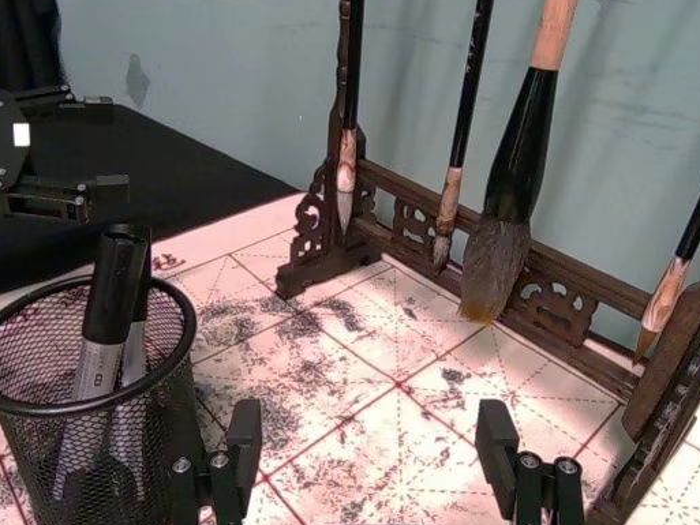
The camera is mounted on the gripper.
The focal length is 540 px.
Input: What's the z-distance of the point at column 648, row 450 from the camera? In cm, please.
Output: 24.6
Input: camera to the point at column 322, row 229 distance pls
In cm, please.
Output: 40.9
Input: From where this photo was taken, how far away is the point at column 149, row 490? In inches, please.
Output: 9.4
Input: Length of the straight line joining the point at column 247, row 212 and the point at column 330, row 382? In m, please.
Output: 0.237
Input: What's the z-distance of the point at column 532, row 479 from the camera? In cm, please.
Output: 13.8
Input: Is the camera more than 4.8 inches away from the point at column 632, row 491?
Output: Yes
